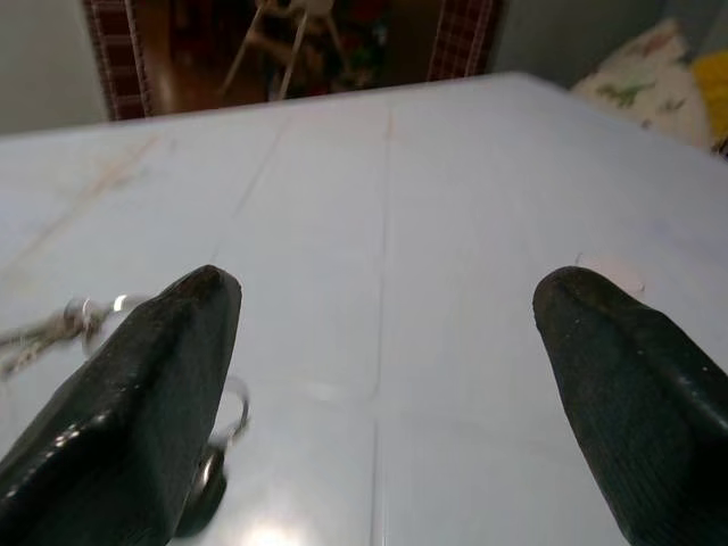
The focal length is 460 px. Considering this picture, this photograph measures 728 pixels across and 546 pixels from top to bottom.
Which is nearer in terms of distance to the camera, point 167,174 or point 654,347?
point 654,347

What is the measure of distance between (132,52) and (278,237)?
2.263 ft

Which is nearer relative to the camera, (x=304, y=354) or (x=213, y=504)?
(x=213, y=504)

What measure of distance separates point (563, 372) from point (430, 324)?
0.20 m

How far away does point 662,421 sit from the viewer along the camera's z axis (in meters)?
0.06

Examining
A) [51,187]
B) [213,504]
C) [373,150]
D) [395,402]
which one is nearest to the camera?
[213,504]

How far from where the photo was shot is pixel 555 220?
0.42 meters

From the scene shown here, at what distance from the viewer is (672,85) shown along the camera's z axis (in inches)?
40.05

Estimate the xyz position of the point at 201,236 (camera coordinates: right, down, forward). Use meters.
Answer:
(-0.114, -0.019, 0.328)

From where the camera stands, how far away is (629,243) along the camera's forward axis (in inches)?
15.99

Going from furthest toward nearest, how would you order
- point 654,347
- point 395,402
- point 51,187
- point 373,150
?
point 373,150 → point 51,187 → point 395,402 → point 654,347

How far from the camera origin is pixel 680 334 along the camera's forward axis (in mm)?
70

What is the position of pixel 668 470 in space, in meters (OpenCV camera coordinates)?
(0.041, 0.028, 0.062)

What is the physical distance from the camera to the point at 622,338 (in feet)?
0.23

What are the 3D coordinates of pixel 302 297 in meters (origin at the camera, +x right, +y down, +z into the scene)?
(-0.038, 0.022, 0.291)

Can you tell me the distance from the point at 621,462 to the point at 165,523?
0.07 metres

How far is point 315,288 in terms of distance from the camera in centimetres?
29.9

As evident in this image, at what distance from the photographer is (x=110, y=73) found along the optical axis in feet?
2.70

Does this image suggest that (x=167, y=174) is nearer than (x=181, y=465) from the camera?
No

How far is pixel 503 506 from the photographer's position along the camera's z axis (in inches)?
7.91

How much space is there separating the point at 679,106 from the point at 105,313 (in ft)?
3.85

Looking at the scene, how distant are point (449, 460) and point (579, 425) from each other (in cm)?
14.8

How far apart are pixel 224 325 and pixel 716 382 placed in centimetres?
8.0
